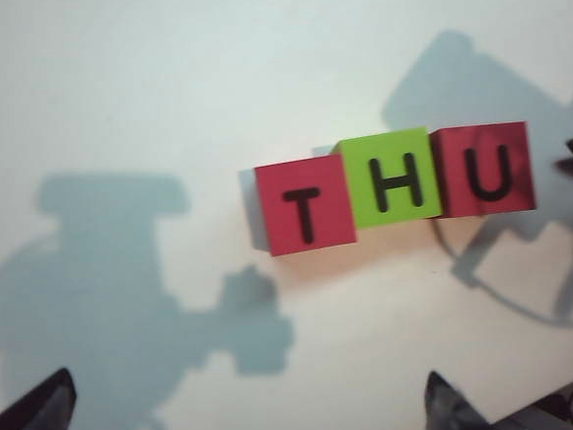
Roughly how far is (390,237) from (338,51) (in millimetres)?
129

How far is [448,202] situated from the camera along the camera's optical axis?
24.6cm

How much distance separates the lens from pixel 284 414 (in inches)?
11.44

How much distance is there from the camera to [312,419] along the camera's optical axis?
29.1cm

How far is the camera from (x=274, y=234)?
241 mm

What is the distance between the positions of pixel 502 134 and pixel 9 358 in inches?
12.84

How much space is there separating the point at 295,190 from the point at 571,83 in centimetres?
21.5

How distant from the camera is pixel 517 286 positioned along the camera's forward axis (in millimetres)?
298

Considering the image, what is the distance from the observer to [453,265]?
297 millimetres

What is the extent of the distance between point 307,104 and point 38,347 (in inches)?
9.16

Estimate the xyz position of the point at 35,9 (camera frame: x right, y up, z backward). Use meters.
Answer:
(-0.165, 0.135, -0.294)

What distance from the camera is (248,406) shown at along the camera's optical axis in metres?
0.290

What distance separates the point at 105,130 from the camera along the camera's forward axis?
0.293m

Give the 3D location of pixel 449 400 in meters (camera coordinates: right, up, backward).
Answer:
(0.032, -0.036, -0.088)

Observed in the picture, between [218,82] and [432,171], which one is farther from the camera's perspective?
[218,82]

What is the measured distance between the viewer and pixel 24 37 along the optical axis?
0.961 ft

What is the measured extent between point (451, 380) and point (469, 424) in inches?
9.33

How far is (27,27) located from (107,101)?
0.072 meters

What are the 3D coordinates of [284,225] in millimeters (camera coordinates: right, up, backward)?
(-1, -6, -241)

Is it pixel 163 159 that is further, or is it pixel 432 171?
pixel 163 159

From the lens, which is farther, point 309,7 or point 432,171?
point 309,7
